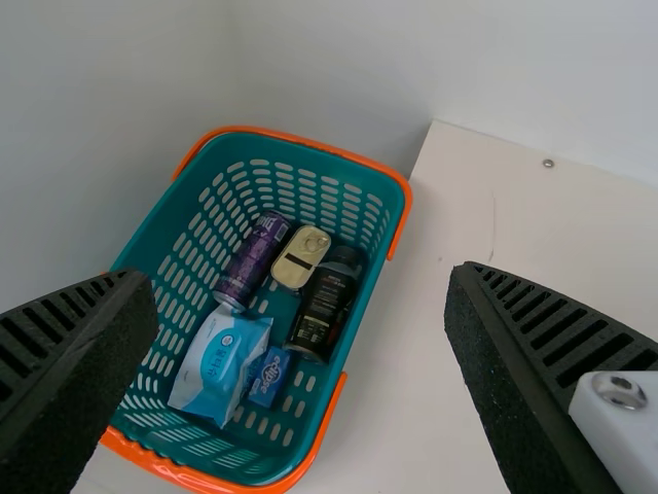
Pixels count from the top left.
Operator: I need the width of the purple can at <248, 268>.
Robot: 5.4 centimeters
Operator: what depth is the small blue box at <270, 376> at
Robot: 52.8 centimeters
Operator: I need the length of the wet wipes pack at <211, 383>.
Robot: 13.1 centimeters
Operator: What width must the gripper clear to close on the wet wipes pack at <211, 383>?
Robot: 8.9 centimeters
